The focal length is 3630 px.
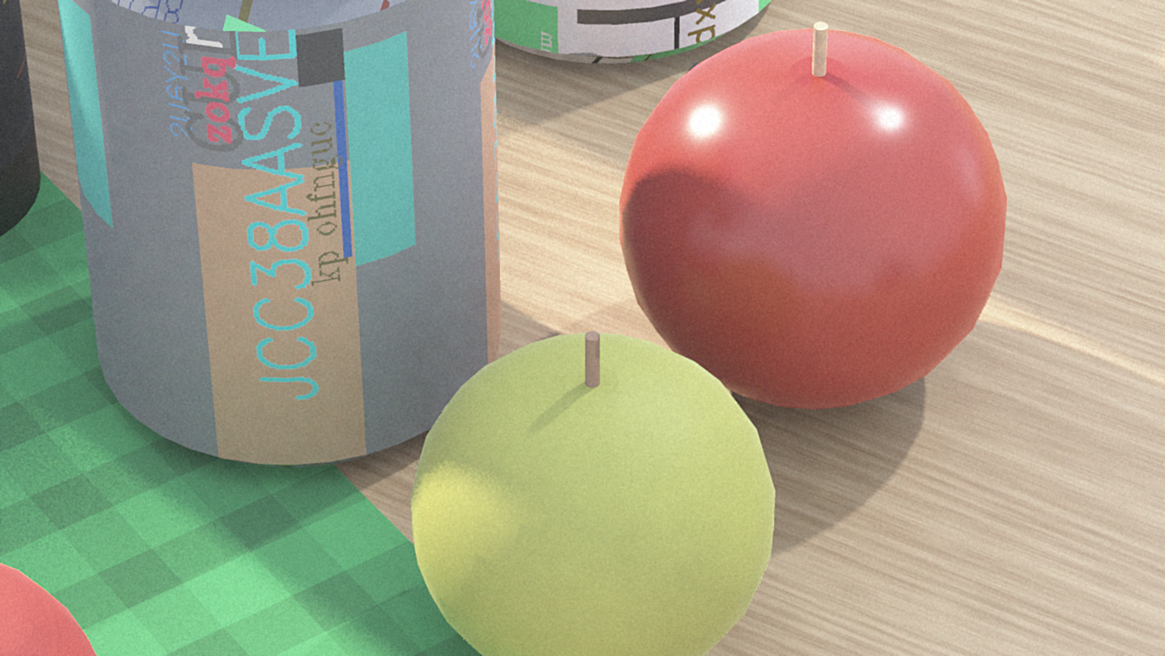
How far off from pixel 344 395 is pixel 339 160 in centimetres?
5.2

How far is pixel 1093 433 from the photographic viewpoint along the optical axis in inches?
26.77

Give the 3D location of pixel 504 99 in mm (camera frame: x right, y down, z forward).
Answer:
(-16, -48, 764)

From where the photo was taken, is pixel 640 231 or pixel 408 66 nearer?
pixel 408 66

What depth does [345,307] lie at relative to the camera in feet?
2.113

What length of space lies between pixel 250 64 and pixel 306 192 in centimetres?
2.8

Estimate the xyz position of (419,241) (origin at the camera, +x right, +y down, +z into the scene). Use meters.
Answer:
(-0.029, -0.015, 0.644)

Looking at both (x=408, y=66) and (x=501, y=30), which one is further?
(x=501, y=30)

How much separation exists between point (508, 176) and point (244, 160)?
129 mm

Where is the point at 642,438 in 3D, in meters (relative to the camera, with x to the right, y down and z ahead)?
(0.010, 0.018, 0.595)

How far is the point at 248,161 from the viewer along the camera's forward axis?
62.1cm

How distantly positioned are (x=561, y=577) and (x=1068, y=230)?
181mm

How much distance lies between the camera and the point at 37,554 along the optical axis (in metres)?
0.655

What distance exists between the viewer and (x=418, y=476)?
614 mm

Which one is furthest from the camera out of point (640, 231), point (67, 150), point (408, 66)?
point (67, 150)

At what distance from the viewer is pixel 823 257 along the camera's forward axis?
0.642 m

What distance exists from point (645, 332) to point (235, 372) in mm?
91

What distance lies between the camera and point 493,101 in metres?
0.654

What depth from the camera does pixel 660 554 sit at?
1.943 ft

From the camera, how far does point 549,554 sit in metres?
0.591

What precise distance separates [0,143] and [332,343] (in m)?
0.106

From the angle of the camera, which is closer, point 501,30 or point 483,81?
point 483,81

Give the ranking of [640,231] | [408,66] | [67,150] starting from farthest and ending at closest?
[67,150] → [640,231] → [408,66]
